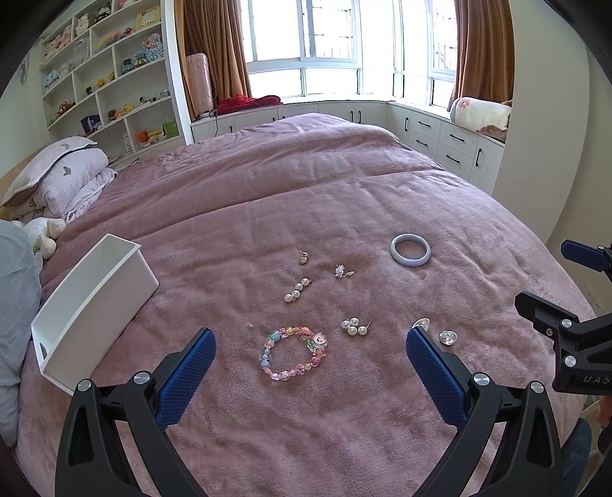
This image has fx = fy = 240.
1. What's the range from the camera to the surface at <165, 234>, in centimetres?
From the viewpoint of this photo, the surface at <165, 234> is 47.2 centimetres away.
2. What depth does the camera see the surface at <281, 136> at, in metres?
From the lens, the surface at <281, 136> is about 0.944 metres away.
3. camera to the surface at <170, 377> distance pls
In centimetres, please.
The range from the camera to the surface at <170, 377> is 6.6 centimetres.
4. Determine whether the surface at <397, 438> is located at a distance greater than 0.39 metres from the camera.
Nope.
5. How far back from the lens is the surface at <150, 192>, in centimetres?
Seen from the camera, the surface at <150, 192> lies at a depth of 62.0 centimetres.
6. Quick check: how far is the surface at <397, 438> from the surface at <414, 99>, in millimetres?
The direct distance between the surface at <397, 438> and the surface at <414, 99> works out to 3073 millimetres.
